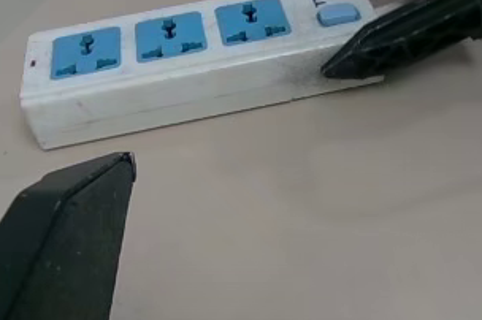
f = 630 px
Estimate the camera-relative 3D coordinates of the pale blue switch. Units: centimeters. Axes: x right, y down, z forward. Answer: (2.7, -5.6, 30.6)
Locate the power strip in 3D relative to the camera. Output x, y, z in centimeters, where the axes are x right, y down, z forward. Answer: (-6.9, -2.5, 29.1)
